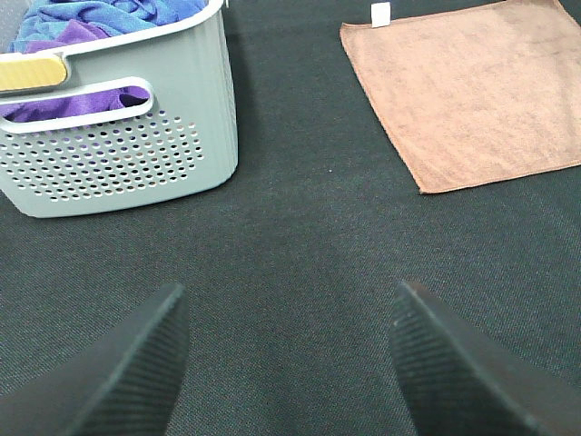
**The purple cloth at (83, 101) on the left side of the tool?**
Yep.

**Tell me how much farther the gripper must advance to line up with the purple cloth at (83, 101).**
Something like 10.8 in.

